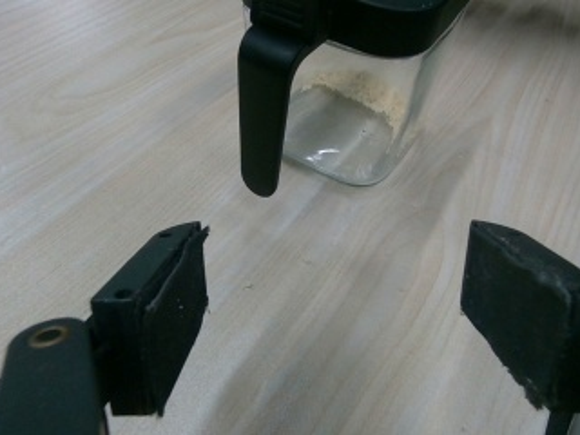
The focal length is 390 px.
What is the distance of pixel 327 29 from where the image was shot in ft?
0.391

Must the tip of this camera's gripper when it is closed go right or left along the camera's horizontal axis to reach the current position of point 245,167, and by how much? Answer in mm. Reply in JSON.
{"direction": "left", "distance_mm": 30}

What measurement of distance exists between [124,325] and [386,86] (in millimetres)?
190

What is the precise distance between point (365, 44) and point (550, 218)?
121mm

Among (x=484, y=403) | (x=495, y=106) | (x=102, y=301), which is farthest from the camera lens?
(x=495, y=106)

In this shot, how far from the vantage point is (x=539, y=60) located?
25.3cm

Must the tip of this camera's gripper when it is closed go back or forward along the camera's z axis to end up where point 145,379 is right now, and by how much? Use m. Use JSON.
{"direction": "back", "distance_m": 0.045}

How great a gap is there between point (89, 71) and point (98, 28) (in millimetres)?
50

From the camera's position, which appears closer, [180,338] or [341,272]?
[180,338]

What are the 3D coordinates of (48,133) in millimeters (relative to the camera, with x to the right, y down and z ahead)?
(-118, -41, 196)

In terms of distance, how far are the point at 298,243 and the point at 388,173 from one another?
58 mm

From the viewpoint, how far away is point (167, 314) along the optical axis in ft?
0.247

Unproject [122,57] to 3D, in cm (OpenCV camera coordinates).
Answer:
(-10.0, -9.6, 23.8)

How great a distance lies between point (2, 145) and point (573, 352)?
0.230m

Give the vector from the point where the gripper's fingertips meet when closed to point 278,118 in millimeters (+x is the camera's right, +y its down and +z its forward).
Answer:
(-18, -39, 13)

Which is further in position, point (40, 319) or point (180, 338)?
point (40, 319)

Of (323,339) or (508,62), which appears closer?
(323,339)

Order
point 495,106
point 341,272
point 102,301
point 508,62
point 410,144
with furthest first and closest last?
point 508,62, point 495,106, point 410,144, point 341,272, point 102,301

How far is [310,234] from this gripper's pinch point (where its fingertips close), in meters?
0.051

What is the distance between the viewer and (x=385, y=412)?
0.124 metres

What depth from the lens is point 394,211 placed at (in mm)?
173

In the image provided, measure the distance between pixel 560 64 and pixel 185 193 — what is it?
25.4cm

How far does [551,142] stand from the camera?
0.670 feet

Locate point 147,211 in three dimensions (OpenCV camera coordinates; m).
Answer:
(-0.060, -0.003, 0.169)

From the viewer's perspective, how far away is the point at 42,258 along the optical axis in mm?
154

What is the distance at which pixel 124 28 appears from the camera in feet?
0.848

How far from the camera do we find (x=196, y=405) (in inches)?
4.90
